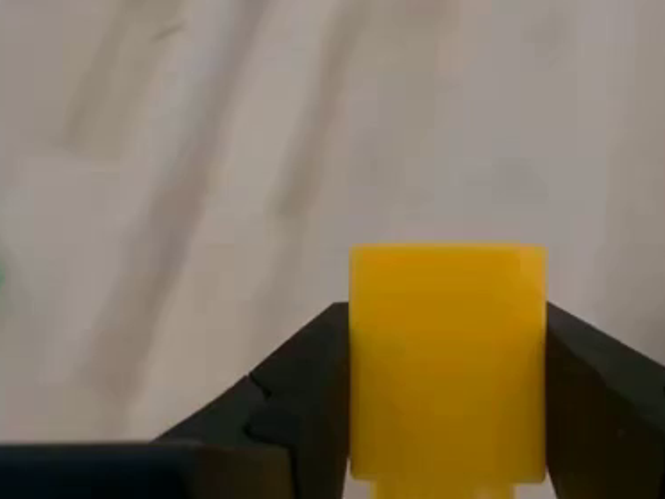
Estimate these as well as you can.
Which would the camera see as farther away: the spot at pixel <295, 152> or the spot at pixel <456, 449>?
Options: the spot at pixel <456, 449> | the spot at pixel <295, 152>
the spot at pixel <295, 152>
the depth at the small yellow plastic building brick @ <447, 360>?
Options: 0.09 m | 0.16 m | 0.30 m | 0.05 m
0.09 m
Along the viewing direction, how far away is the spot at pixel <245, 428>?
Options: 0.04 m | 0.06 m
0.06 m
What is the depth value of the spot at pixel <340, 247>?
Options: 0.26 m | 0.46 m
0.26 m
